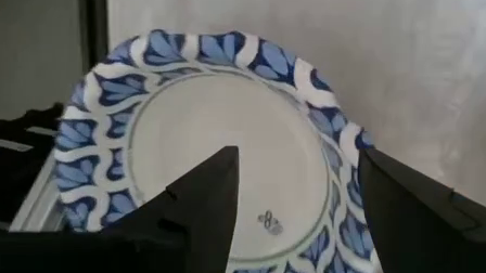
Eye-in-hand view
> What direction, left or right, puts the gripper in line with the blue-rimmed white bowl at pixel (206, 122)?
left
> How much approach distance remains between the fingertips and the blue-rimmed white bowl at pixel (206, 122)?
3.1 in
